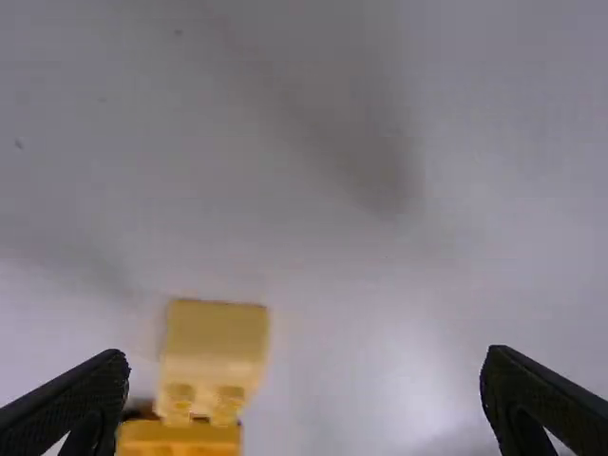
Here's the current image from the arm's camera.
In 3D, how far are the fingertips from the block at pixel <215, 348>? Report lengths in centimeters.
3.6 cm

